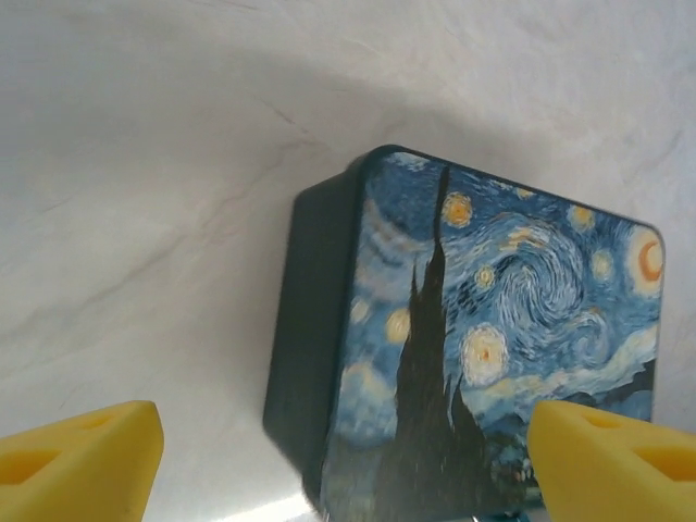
As far as I can tell, the painted box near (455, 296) is 15.3 cm from the camera.
The lateral correction needed for the painted box is to the right.
